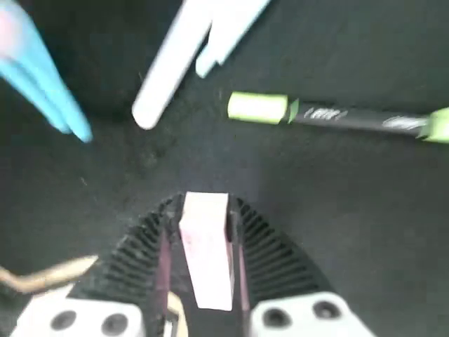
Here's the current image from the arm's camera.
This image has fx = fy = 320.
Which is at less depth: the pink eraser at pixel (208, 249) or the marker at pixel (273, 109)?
The pink eraser.
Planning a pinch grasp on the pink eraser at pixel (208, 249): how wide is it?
Approximately 1.9 centimeters.
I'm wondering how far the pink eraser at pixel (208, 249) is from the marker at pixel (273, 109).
Approximately 7.0 centimeters.
